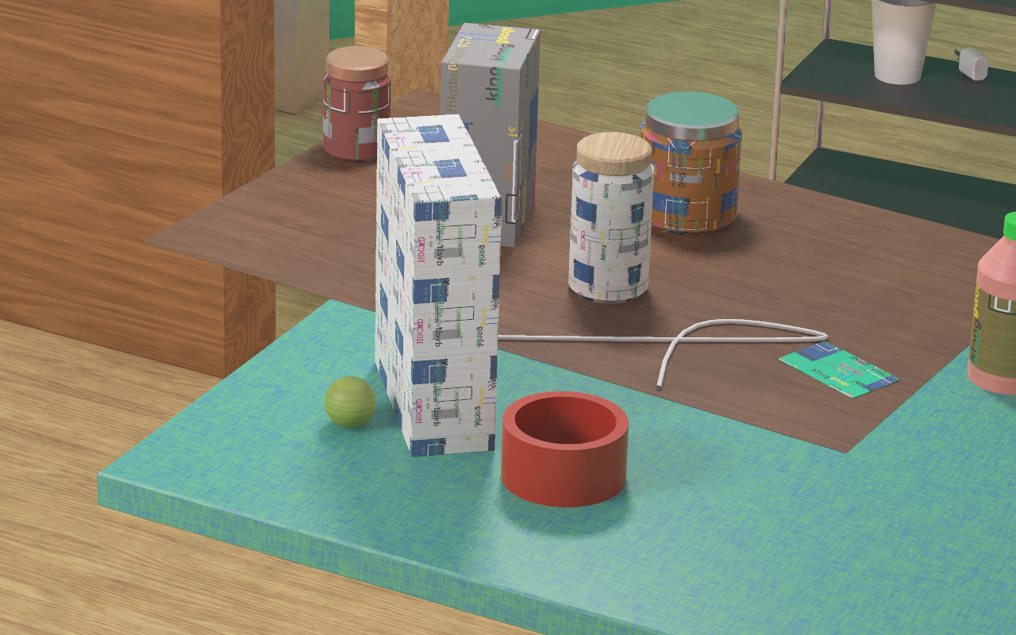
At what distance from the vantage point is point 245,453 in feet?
8.086

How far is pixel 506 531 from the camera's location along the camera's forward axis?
93.25 inches

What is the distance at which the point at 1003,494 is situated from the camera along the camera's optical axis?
8.002 feet

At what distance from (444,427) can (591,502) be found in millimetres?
133

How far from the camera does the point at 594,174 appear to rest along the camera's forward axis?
2.668 m

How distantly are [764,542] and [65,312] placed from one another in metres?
2.269

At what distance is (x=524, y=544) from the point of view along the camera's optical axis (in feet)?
7.716

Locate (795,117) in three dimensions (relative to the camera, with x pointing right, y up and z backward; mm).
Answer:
(467, 325, -5293)

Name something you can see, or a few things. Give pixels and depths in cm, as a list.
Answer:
- box (437, 284): 240.6 cm

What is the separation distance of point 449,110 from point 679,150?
0.203 metres

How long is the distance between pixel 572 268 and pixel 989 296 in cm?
36.1

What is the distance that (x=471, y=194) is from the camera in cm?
239.0

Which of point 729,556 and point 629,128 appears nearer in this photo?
point 729,556

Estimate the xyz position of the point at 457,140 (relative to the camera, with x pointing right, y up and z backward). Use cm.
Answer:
(-3.8, 13.4, -247.9)

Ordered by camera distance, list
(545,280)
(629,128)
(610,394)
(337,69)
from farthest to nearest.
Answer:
(629,128) → (337,69) → (545,280) → (610,394)

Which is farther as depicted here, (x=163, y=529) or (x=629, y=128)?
(x=629, y=128)

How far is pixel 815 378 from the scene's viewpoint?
2601mm

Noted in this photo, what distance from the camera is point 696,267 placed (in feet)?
9.139
